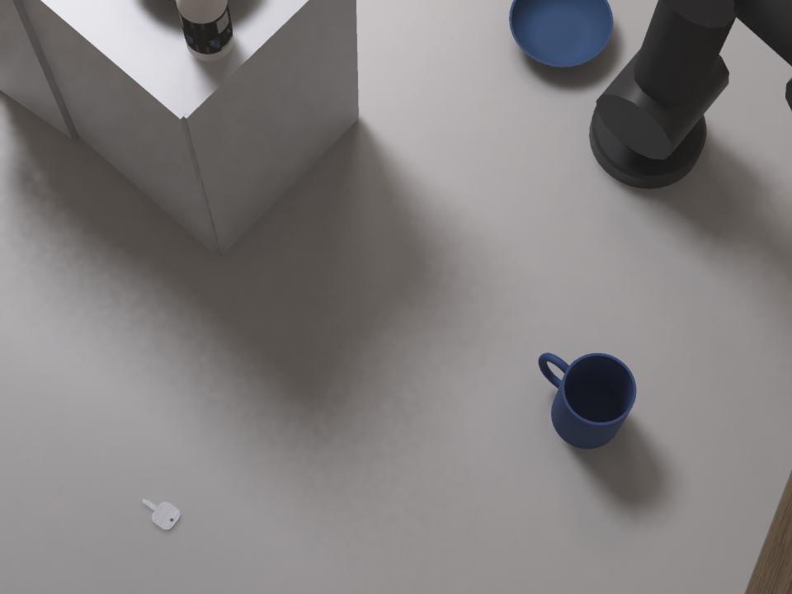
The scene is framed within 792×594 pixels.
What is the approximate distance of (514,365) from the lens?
6.142 ft

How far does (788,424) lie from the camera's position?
6.081 feet

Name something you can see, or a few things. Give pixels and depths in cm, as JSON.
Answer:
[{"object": "mug", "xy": [590, 397], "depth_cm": 185.7}]

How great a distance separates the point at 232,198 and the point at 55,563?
45.1 centimetres

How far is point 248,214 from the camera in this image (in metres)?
1.89

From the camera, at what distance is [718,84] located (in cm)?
182.6

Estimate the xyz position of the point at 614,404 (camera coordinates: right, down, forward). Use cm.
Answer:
(25.1, 12.4, 185.4)

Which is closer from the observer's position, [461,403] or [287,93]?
[287,93]

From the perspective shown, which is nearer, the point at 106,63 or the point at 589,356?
the point at 106,63

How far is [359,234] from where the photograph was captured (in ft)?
6.31

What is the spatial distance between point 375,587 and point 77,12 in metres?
0.70

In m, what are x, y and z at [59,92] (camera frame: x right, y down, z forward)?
(-0.386, -0.234, 1.848)

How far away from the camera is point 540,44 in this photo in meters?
2.00

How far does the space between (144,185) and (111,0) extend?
1.150ft

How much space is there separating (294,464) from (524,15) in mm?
631

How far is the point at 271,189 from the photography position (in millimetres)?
1890

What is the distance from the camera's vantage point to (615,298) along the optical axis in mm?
1900

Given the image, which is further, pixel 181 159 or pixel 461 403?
pixel 461 403
